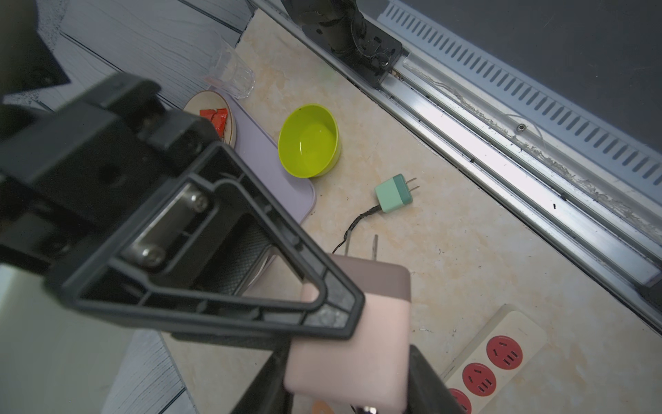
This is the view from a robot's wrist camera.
the point at (401, 112) camera depth (centimeters): 36
the point at (160, 229) observed depth (centimeters): 7
the point at (171, 159) distance from lens (centimeters): 7
